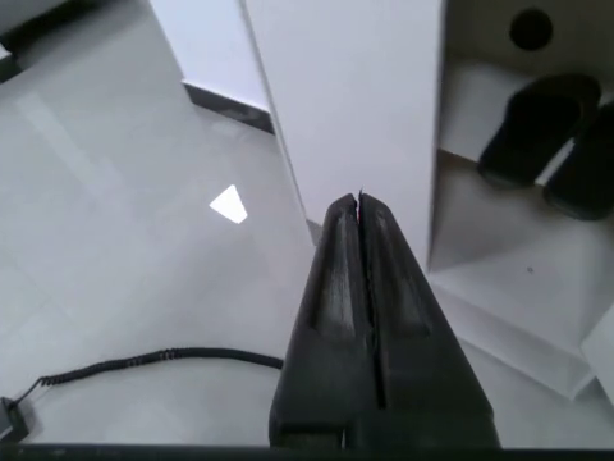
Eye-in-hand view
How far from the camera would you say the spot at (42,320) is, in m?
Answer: 0.868
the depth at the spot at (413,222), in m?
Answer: 0.618
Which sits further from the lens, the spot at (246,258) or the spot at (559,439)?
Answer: spot at (246,258)
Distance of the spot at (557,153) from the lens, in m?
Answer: 0.422
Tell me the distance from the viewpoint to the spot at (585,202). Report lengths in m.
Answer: 0.376
